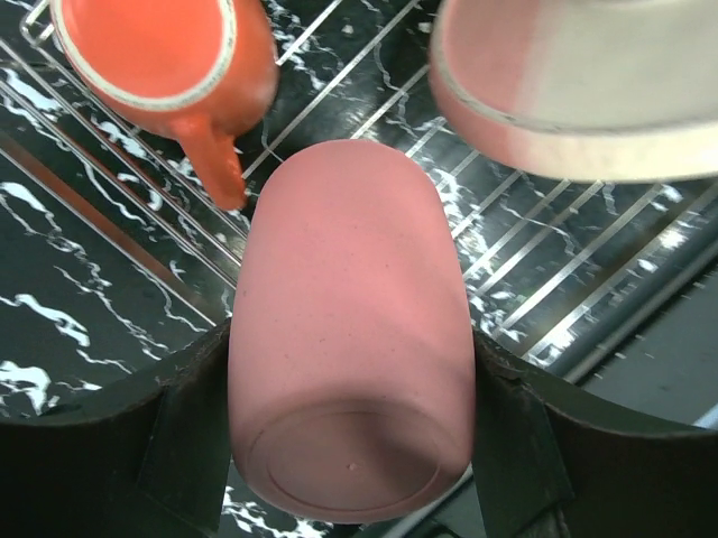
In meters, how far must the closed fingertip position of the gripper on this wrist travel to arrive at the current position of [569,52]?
0.132

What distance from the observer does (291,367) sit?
0.089m

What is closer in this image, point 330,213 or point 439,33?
point 330,213

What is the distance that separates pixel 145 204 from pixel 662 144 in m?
0.275

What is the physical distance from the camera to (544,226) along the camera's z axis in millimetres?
325

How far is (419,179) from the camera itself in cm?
14.6

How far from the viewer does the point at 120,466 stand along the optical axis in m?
0.066

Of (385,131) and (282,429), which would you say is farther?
(385,131)

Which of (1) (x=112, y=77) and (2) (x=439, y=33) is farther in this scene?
(2) (x=439, y=33)

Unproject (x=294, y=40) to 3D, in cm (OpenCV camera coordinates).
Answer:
(-4.0, -14.2, 26.6)

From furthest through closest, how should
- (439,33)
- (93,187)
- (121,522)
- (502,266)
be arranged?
(502,266) → (93,187) → (439,33) → (121,522)

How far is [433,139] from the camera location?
0.968 feet

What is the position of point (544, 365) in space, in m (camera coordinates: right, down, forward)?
(0.153, 0.077, 0.363)

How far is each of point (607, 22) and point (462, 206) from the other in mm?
159

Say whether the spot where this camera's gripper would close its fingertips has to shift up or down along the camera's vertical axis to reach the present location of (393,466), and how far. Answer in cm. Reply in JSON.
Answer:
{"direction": "down", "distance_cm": 2.4}

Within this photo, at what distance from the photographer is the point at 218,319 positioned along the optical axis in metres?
0.311

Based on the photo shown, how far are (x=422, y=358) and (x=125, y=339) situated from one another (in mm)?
279

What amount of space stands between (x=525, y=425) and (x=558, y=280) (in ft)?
0.918

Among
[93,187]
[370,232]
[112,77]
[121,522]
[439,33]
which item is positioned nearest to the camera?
[121,522]

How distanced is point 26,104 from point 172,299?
0.144 metres

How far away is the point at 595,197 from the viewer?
32.4 centimetres

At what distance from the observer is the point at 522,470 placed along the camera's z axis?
90 millimetres

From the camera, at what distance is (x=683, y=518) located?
51mm

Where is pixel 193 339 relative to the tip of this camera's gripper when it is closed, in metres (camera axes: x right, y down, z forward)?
(-0.118, 0.028, 0.163)

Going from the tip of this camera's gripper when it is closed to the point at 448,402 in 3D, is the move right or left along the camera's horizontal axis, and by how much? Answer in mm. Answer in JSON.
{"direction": "right", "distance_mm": 20}

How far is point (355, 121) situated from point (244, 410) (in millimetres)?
233

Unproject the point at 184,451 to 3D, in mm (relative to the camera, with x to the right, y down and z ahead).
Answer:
(-37, 37, 91)
